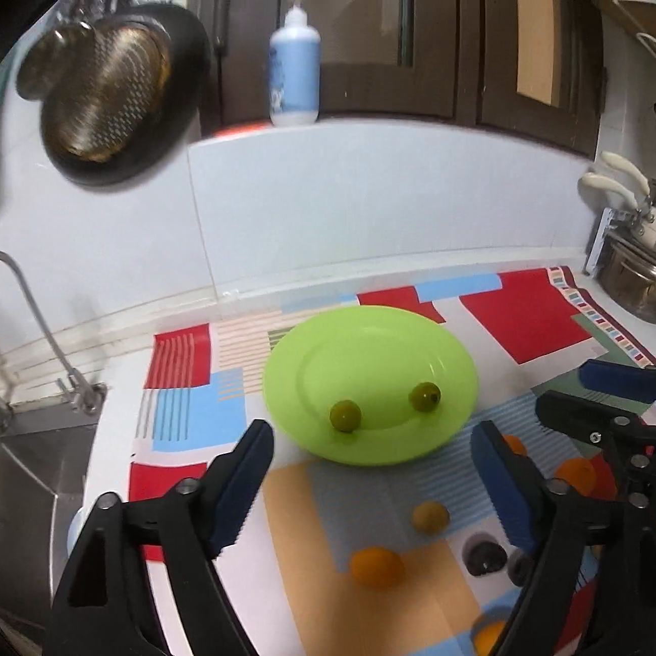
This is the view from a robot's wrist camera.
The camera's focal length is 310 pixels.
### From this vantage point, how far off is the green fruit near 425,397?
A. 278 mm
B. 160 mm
A

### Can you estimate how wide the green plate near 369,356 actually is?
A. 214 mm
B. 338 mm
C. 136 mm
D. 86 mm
A

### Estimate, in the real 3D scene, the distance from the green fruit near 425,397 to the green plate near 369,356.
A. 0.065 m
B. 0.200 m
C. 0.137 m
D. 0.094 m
D

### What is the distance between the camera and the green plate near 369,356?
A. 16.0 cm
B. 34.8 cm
B

